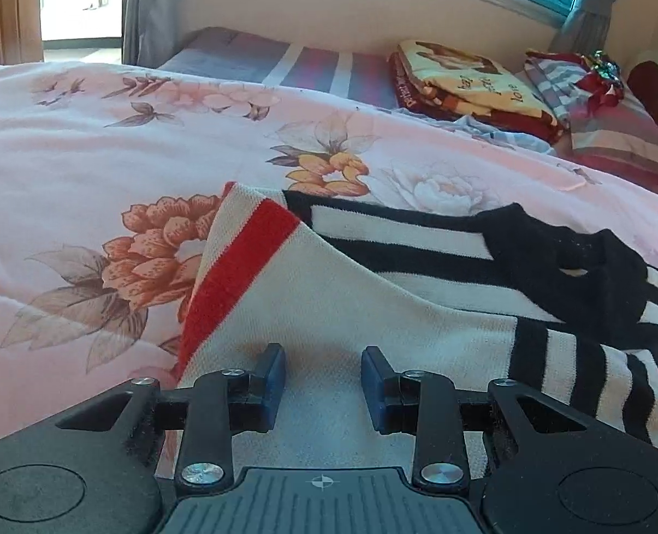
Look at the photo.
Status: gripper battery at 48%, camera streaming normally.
**Question:** distance between the spot at (349,436) and the spot at (180,168)? Measure in mm. Answer in JSON.
**Answer:** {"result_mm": 202}

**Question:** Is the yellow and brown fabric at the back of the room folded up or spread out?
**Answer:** It is folded up in a stack.

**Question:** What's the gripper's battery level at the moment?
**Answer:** The gripper's battery is at 48%.

**Question:** Is the spot at (185,489) or the pink floral bedspread at pixel (23,143) the nearer one? Answer in JSON.
**Answer:** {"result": "spot at (185,489)"}

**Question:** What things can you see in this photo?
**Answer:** A striped knitted garment, a floral bedspread, folded fabrics, striped bedding, curtains and a gripper.

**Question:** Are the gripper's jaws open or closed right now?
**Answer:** They're open.

**Question:** The spot at (484,254) is how far from the camera? Measure in mm. Answer in JSON.
**Answer:** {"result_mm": 238}

**Question:** Length of the straight line joining the spot at (46,18) and the pink floral bedspread at pixel (23,143)? Measure in mm. Answer in JSON.
**Answer:** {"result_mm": 3815}

